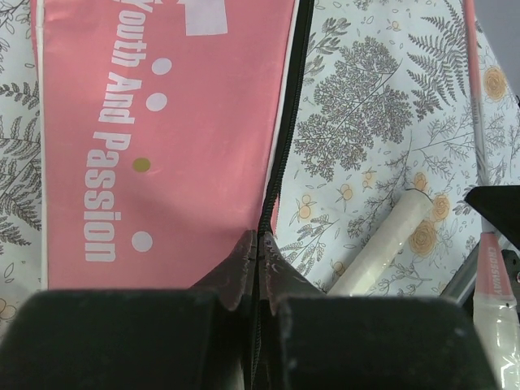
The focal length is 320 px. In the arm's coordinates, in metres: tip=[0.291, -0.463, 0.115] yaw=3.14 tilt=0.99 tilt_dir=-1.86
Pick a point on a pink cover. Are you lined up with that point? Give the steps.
Pink cover: pixel (132, 229)
Going straight down, the gripper lands at: (206, 231)
Offset right in the image ≈ -0.053 m
Offset up in the image ≈ 0.003 m
Image right, in the arm's axes = (cos(yaw), sin(yaw)) = (cos(3.14), sin(3.14)) = (-1.000, 0.002)
Image up, in the arm's axes = (-sin(yaw), cos(yaw)) = (-0.002, -1.000)
Move = offset right × image right + offset up × image up = -0.053 × (-1.000, 0.002) + 0.003 × (-0.002, -1.000) = (0.053, -0.003) m
Target = tip + move = (0.291, -0.463) + (0.053, -0.003) = (0.344, -0.466) m
Length of the move = √(0.053² + (-0.003)²) = 0.053 m
Lined up (within 0.02 m)? 0.053 ≥ 0.02, so no
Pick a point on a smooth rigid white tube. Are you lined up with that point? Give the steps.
Smooth rigid white tube: pixel (414, 205)
Going straight down, the gripper lands at: (206, 231)
Offset right in the image ≈ 0.186 m
Offset up in the image ≈ 0.024 m
Image right, in the arm's axes = (cos(yaw), sin(yaw)) = (cos(3.14), sin(3.14)) = (-1.000, 0.002)
Image up, in the arm's axes = (-sin(yaw), cos(yaw)) = (-0.002, -1.000)
Move = offset right × image right + offset up × image up = 0.186 × (-1.000, 0.002) + 0.024 × (-0.002, -1.000) = (-0.186, -0.024) m
Target = tip + move = (0.291, -0.463) + (-0.186, -0.024) = (0.105, -0.487) m
Length of the move = √((-0.186)² + (-0.024)²) = 0.188 m
Lined up (within 0.02 m)? 0.188 ≥ 0.02, so no
